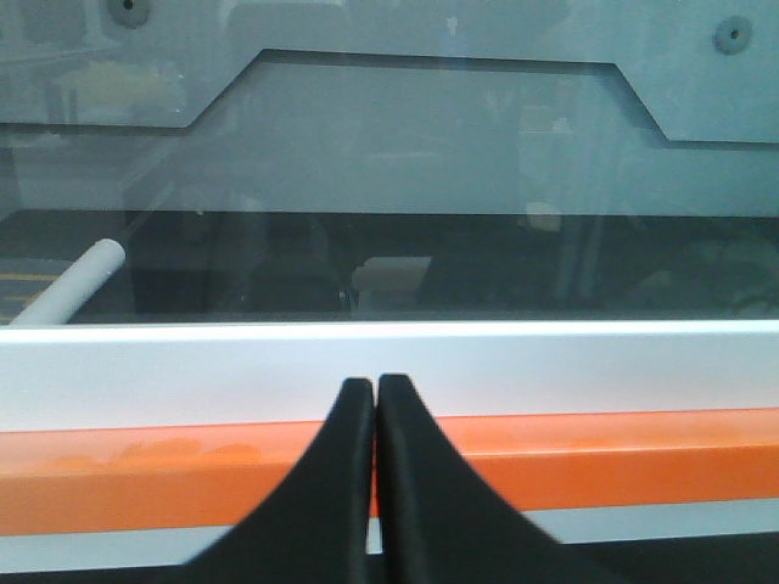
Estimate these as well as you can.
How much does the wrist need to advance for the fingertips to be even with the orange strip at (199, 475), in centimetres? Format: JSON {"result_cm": 5.6}
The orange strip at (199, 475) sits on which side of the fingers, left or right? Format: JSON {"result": "left"}
